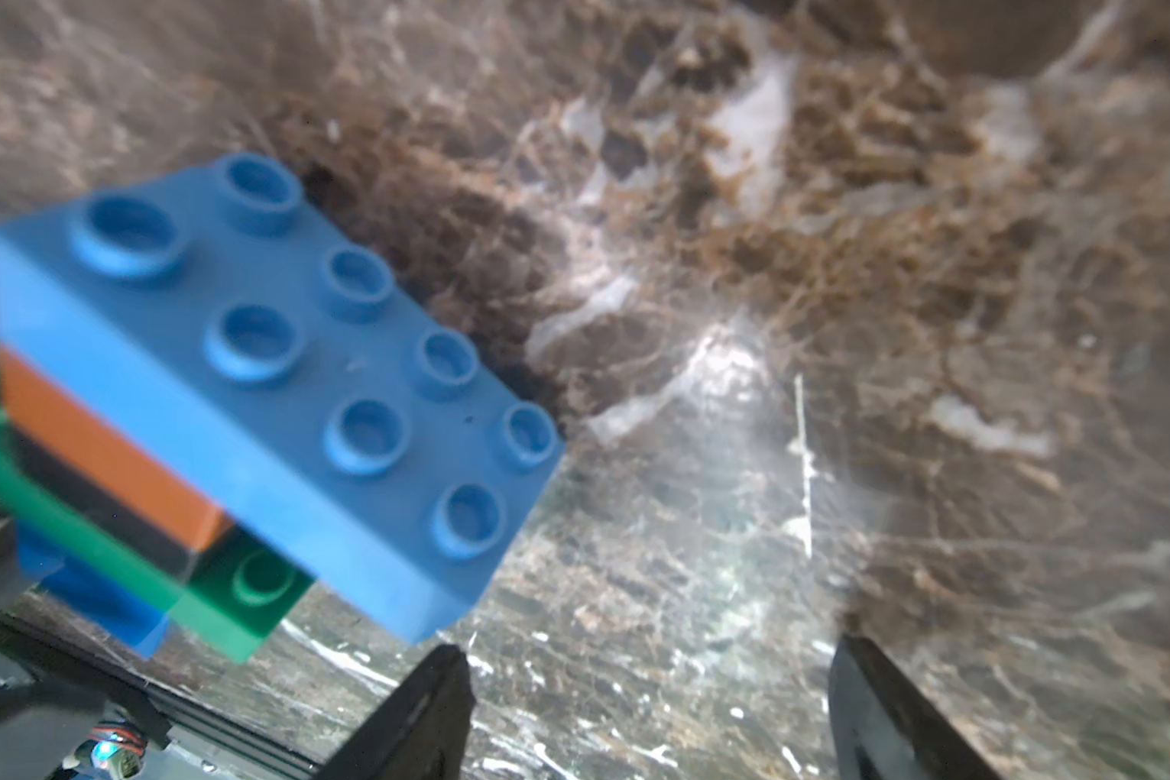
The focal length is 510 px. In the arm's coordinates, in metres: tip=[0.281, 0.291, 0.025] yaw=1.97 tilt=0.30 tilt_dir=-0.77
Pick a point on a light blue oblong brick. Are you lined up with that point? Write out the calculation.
Light blue oblong brick: pixel (262, 380)
Spot straight below the gripper: (677, 597)
Error right in the image ≈ -0.045 m
Error up in the image ≈ 0.061 m
Image right, in the arm's axes = (cos(yaw), sin(yaw)) = (cos(1.97), sin(1.97)) = (-0.389, 0.921)
Image up, in the arm's axes = (-sin(yaw), cos(yaw)) = (-0.921, -0.389)
Move = error right × image right + error up × image up = -0.045 × (-0.389, 0.921) + 0.061 × (-0.921, -0.389) = (-0.039, -0.065) m
New position = tip + move = (0.281, 0.291) + (-0.039, -0.065) = (0.242, 0.226) m
Length of the move = √((-0.039)² + (-0.065)²) = 0.076 m
Lined up (within 0.02 m)? 0.076 ≥ 0.02, so no
